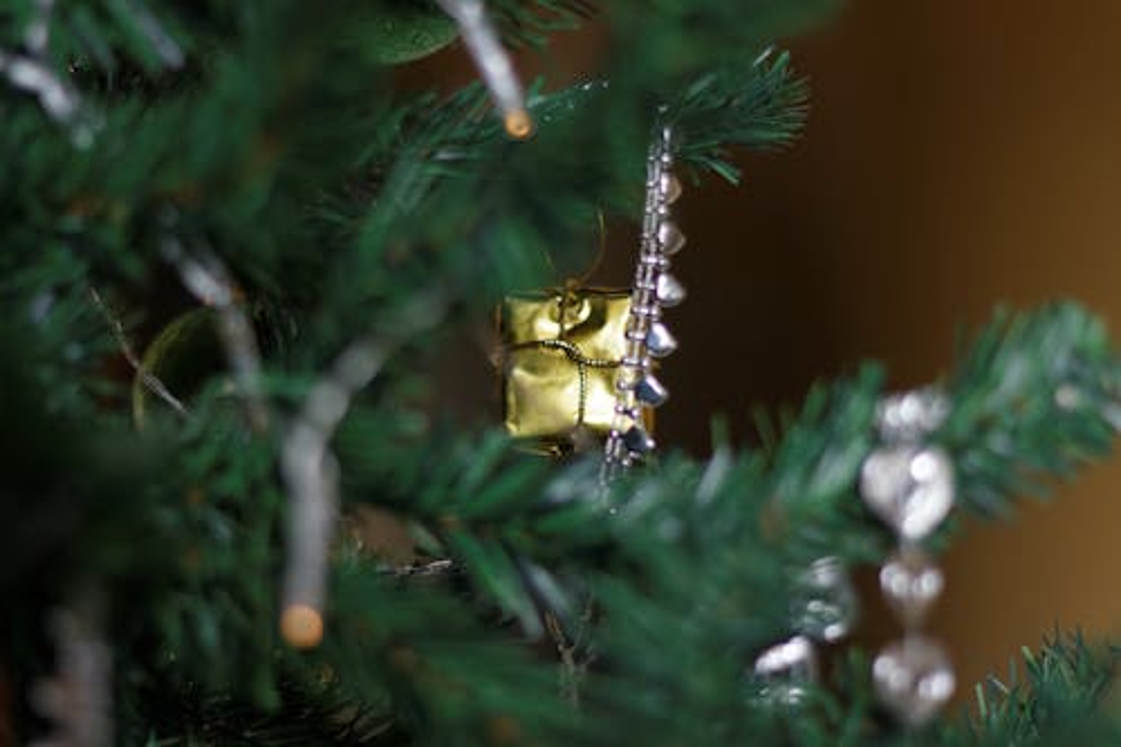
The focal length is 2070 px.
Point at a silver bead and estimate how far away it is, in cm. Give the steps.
Location: (909, 487)
Opposite edges: (873, 452), (942, 519)
Span in the image = √((942 - 873)² + (519 - 452)²) = 96 px
Real span ≈ 1.3 cm
Distance from the camera = focal length · real span / span in the image = 2070 · 1.3 / 96 = 28.0 cm
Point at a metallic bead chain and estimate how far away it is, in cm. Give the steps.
Location: (649, 312)
Opposite edges: (626, 465), (671, 128)
Span in the image = √((671 - 626)² + (465 - 128)²) = 340 px
Real span ≈ 6.2 cm
Distance from the camera = focal length · real span / span in the image = 2070 · 6.2 / 340 = 37.7 cm
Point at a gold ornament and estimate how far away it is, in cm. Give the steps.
Location: (561, 364)
Opposite edges: (545, 449), (577, 288)
Span in the image = √((577 - 545)² + (449 - 288)²) = 164 px
Real span ≈ 3.1 cm
Distance from the camera = focal length · real span / span in the image = 2070 · 3.1 / 164 = 39.1 cm
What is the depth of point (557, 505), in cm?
28.3
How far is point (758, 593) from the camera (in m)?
0.261
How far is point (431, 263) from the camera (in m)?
0.263
